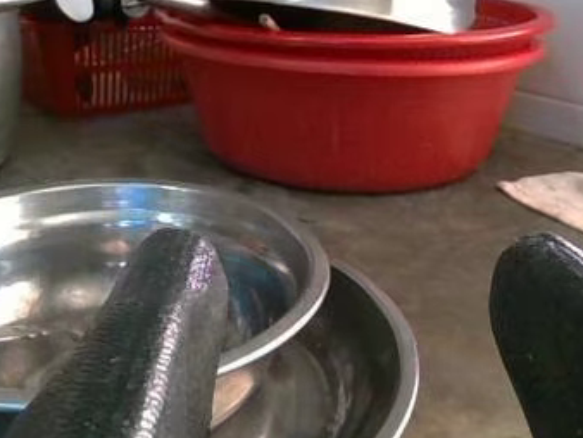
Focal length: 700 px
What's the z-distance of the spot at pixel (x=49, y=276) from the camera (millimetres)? 274 mm
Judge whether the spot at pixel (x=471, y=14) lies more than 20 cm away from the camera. Yes
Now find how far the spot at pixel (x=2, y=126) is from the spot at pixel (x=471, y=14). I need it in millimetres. 309 mm
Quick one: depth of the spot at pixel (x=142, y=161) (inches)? 19.7 in
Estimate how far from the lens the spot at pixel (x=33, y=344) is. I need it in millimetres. 234 mm
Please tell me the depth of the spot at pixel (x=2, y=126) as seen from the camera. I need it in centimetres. 44.8 cm
